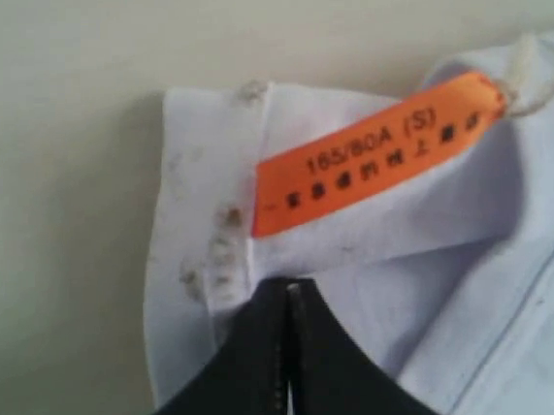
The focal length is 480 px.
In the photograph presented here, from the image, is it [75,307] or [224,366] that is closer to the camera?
[224,366]

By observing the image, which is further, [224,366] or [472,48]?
[472,48]

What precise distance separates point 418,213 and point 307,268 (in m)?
0.033

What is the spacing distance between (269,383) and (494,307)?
8.5cm

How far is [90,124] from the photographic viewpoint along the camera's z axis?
0.385ft

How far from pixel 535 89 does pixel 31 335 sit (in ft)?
0.471

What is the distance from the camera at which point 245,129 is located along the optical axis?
115 mm

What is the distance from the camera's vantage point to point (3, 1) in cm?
10.9

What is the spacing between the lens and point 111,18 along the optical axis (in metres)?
0.113

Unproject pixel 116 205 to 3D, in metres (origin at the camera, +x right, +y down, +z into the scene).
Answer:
(-0.041, -0.001, 0.122)

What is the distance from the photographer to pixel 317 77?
0.123 metres

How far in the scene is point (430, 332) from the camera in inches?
5.30

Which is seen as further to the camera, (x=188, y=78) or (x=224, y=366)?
(x=188, y=78)

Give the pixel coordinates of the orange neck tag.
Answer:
(378, 152)

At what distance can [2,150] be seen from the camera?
11.5 cm

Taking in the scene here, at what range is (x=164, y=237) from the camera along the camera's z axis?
0.382 feet

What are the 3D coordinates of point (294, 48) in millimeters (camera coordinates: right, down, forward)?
(4, -41, 121)

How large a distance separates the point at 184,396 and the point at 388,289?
0.075 metres
